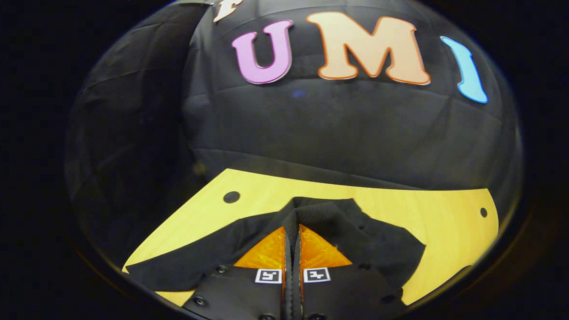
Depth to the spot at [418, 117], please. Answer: 13.3 inches
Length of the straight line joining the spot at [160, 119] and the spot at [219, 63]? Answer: 17.7 inches
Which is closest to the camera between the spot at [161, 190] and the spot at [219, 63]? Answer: the spot at [219, 63]
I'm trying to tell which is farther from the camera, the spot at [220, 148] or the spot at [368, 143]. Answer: the spot at [220, 148]
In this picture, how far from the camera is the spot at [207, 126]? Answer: 29.7 inches
